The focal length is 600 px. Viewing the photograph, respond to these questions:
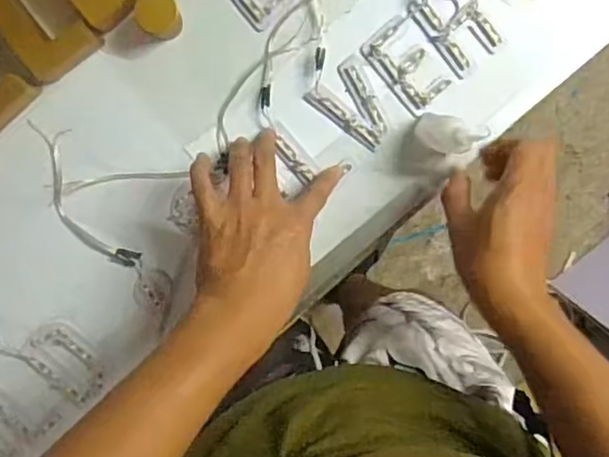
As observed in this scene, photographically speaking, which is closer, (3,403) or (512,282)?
(512,282)

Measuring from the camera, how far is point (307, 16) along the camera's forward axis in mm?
515

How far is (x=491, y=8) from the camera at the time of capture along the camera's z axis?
52.8 centimetres

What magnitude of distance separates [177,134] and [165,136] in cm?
1.1

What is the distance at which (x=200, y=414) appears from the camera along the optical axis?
391 mm

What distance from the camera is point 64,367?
545 millimetres

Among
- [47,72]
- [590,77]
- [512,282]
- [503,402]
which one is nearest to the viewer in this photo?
[512,282]

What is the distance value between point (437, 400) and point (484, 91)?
0.904 ft

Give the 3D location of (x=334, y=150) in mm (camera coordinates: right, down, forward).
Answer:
(27, -70, 541)

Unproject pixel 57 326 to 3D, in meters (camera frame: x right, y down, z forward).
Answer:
(-0.221, 0.088, 0.540)

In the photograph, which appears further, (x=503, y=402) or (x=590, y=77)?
(x=590, y=77)

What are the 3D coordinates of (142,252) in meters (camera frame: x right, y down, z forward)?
(-0.146, 0.021, 0.539)

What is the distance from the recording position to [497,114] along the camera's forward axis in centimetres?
55.1

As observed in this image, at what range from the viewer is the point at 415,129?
0.546 metres

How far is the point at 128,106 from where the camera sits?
0.519m

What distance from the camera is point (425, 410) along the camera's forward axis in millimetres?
483

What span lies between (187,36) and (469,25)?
24.8 cm

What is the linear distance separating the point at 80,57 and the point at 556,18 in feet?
1.385

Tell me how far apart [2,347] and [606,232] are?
132.0 cm

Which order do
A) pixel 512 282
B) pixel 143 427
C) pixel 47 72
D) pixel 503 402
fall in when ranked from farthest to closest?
pixel 503 402 > pixel 47 72 > pixel 512 282 > pixel 143 427

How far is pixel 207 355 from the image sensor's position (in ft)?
1.315

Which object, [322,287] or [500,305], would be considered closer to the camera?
[500,305]

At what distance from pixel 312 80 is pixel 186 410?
0.296 meters
